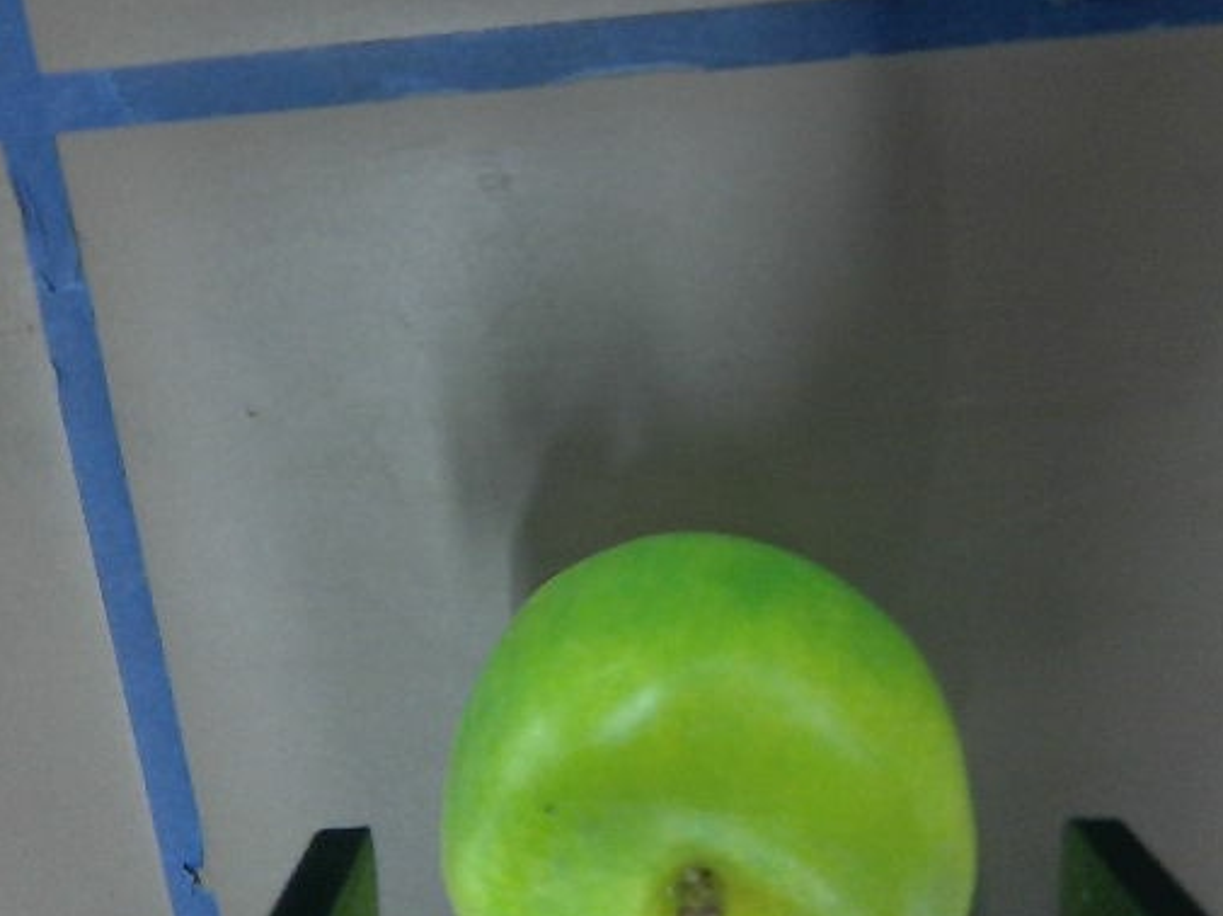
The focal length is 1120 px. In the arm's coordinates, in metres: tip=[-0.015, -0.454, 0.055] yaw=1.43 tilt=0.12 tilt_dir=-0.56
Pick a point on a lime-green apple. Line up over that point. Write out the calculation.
Lime-green apple: pixel (710, 793)
Spot straight below the gripper: (711, 848)
Error right in the image ≈ 0.000 m
Error up in the image ≈ 0.012 m
Image right, in the arm's axes = (cos(yaw), sin(yaw)) = (cos(1.43), sin(1.43)) = (0.140, 0.990)
Image up, in the arm's axes = (-sin(yaw), cos(yaw)) = (-0.990, 0.140)
Move = error right * image right + error up * image up = 0.000 * (0.140, 0.990) + 0.012 * (-0.990, 0.140) = (-0.012, 0.002) m
Goal = tip + move = (-0.015, -0.454) + (-0.012, 0.002) = (-0.027, -0.452) m
Length of the move = sqrt((-0.012)^2 + 0.002^2) = 0.012 m
Lined up to begin with (within 0.02 m)? 0.012 < 0.02, so yes
